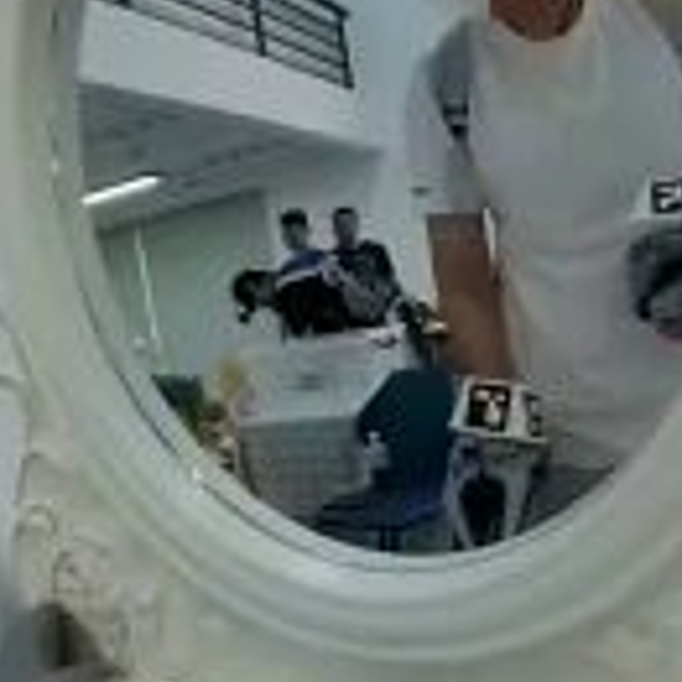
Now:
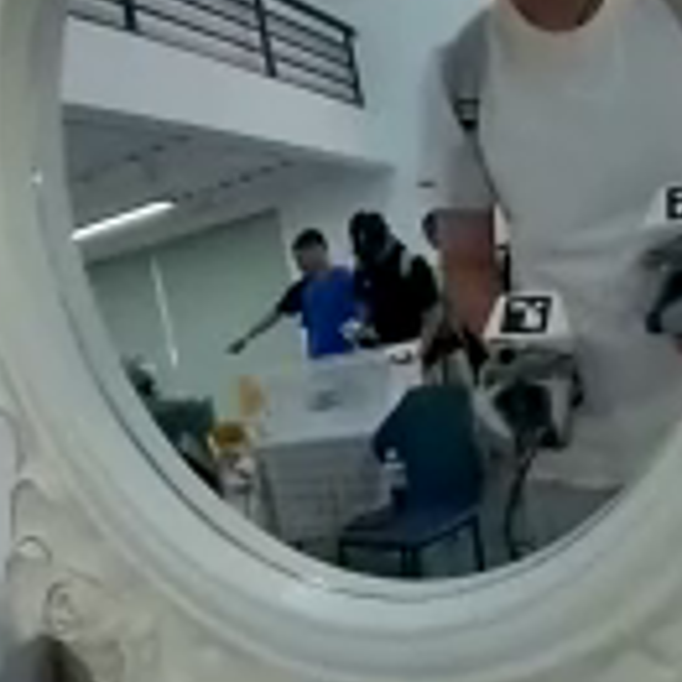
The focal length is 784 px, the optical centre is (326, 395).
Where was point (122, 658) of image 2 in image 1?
[126, 626]
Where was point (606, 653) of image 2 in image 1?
[594, 625]
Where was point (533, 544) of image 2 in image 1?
[524, 522]
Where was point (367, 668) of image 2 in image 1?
[367, 638]
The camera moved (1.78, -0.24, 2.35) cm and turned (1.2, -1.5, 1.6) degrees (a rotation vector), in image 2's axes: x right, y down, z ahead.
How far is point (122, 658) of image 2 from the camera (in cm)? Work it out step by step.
Match in image 1: (126, 626)
Lens distortion: too large to triangulate
Estimated depth ≈ 56.0 cm
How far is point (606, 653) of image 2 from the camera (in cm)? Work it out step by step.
Match in image 1: (594, 625)
Lens distortion: too large to triangulate
Estimated depth ≈ 39.1 cm
